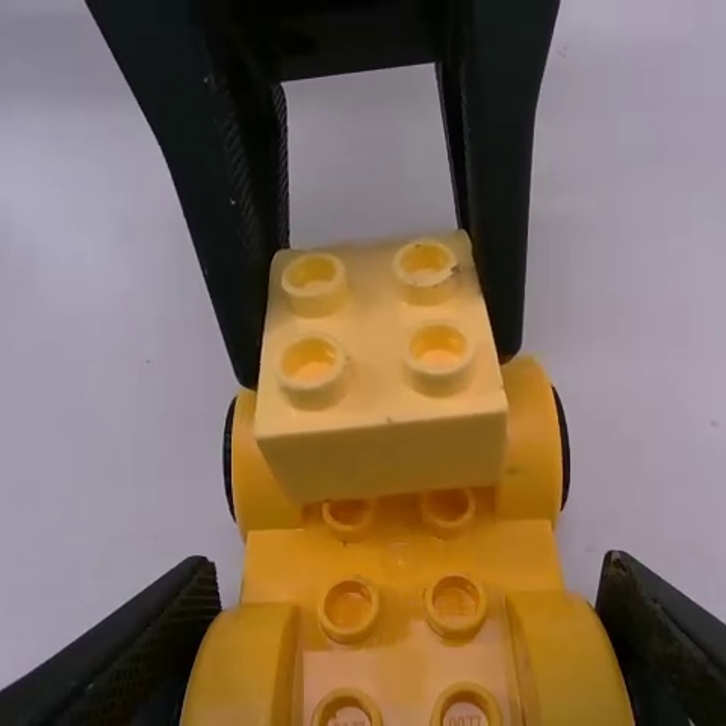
Question: In the image from the wrist camera, what shift lines the gripper up on the light yellow block at pixel (381, 397)?
Answer: left 3 millimeters and up 35 millimeters

Question: Tell the distance of the fingers tips to the black wheel at pixel (560, 415).
Answer: 40 millimeters

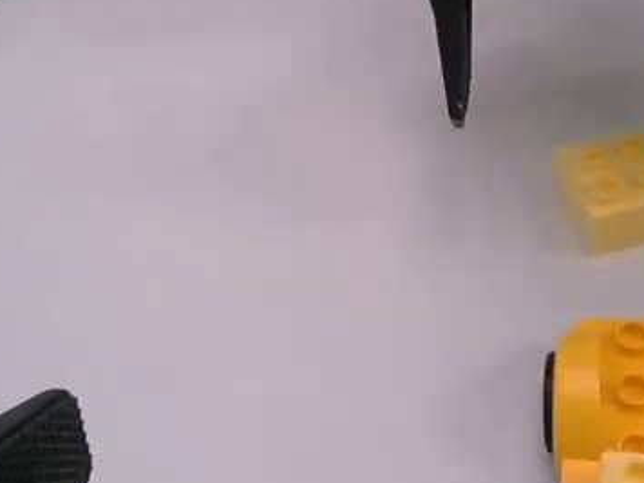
Question: Tell the distance of the fingers tips to the small yellow block at pixel (621, 190).
Answer: 155 millimeters

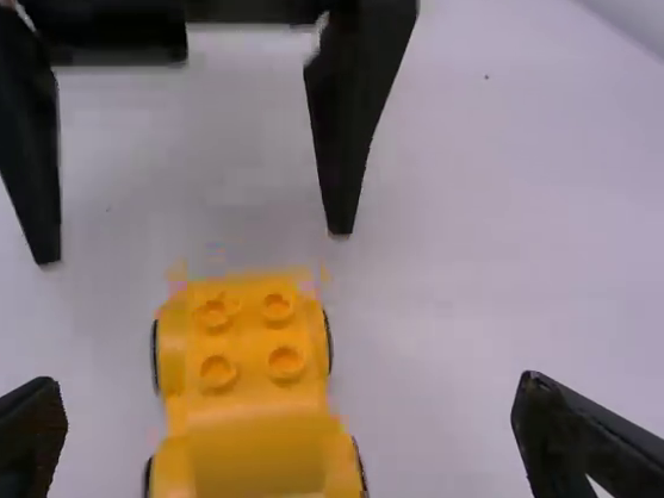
Question: Tell the distance of the fingers tips to the toy at pixel (256, 441).
Answer: 23 millimeters

